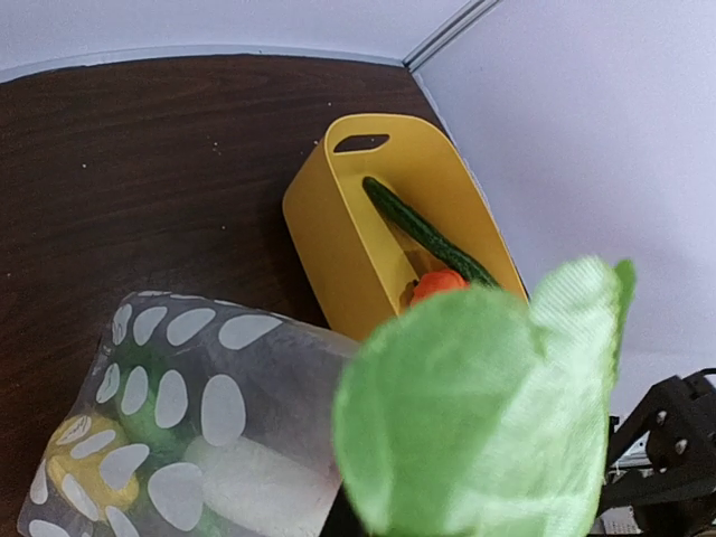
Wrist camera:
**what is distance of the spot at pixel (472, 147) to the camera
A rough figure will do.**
71 cm

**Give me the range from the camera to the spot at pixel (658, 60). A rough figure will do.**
42 cm

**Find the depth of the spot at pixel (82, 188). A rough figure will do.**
26 cm

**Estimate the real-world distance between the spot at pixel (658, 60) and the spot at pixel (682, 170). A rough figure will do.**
19 cm

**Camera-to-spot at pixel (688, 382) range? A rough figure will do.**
15 cm

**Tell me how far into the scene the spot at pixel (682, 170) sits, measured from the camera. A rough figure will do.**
46 cm

